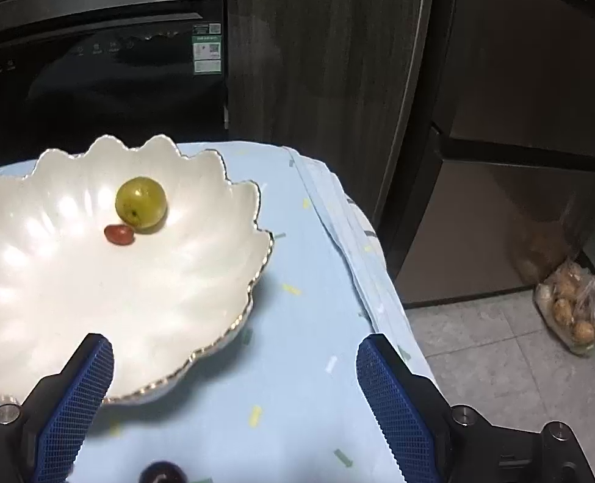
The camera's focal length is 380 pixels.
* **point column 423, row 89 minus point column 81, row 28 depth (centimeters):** 17.3
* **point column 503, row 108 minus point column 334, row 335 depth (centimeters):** 26.7
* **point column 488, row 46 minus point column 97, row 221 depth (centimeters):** 13.8
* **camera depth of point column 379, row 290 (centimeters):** 31.5
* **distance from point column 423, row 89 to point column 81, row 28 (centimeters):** 57.6
